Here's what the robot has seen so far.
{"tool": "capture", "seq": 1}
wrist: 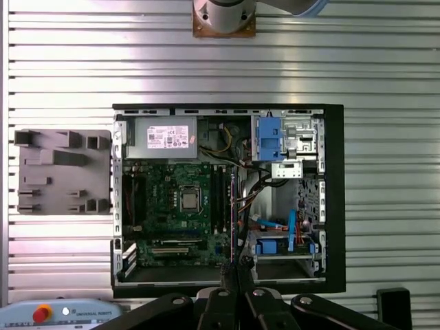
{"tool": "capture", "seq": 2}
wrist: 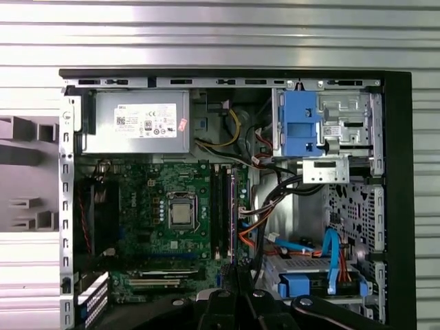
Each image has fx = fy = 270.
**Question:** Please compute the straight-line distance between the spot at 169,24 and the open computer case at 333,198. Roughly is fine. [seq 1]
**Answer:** Approx. 567 mm.

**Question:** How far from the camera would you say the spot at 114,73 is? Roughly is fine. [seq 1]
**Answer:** Approx. 676 mm.

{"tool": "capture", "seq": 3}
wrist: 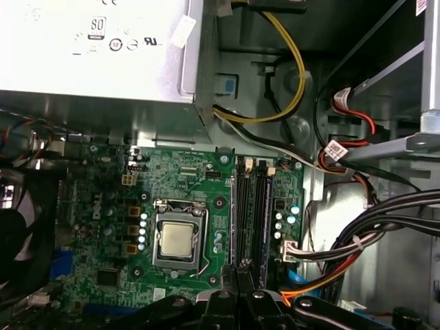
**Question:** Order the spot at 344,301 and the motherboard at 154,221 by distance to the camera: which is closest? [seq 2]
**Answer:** The spot at 344,301.

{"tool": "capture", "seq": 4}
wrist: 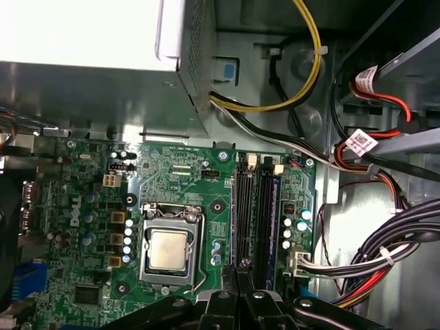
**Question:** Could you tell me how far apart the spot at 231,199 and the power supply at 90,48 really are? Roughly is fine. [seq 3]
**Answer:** Approx. 177 mm.

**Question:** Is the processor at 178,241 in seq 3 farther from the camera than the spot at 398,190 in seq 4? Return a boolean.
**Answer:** True

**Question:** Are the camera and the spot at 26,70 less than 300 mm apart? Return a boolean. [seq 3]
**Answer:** True

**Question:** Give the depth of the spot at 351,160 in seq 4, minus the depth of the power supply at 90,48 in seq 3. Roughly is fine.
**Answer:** 81 mm.

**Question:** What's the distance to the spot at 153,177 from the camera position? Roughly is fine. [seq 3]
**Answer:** Approx. 272 mm.

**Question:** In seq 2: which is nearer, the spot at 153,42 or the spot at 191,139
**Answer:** The spot at 191,139.

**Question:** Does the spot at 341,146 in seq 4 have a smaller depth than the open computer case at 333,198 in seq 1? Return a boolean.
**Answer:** True

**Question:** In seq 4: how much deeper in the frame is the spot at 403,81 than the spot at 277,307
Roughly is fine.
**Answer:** Approx. 83 mm.

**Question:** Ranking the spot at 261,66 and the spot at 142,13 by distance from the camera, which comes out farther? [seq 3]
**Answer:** The spot at 261,66.

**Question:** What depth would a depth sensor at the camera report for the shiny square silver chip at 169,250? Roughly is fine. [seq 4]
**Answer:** Approx. 224 mm.

